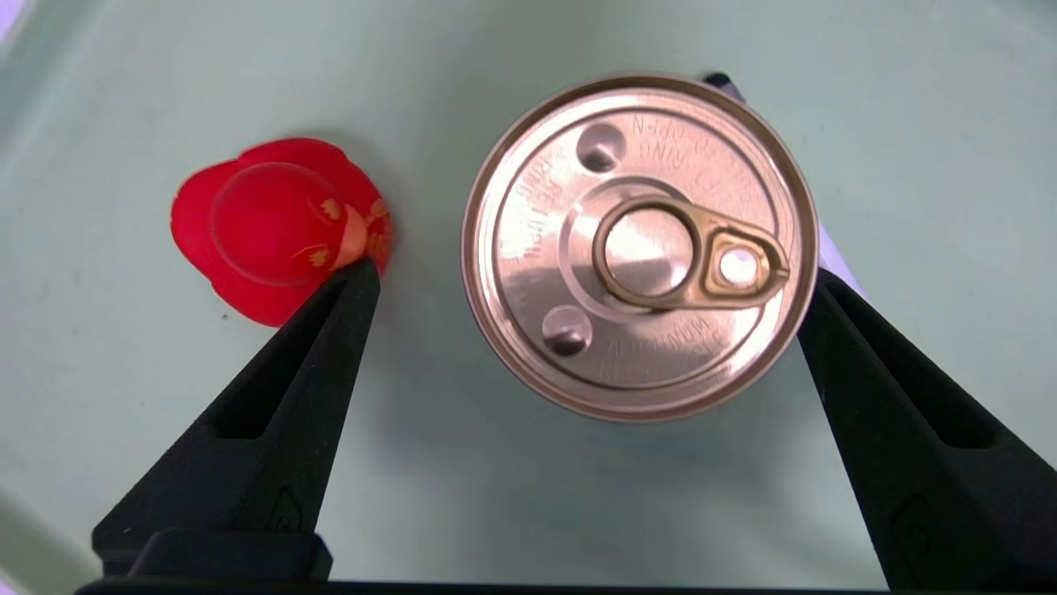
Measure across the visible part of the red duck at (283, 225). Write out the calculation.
Real span: about 4.7 cm
Opposite edges: (198, 270), (370, 180)
Span in the image = sqrt((370 - 198)^2 + (270 - 180)^2) = 194 px
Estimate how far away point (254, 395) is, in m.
0.082
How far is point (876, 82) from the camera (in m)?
0.134
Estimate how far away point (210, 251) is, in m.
0.125
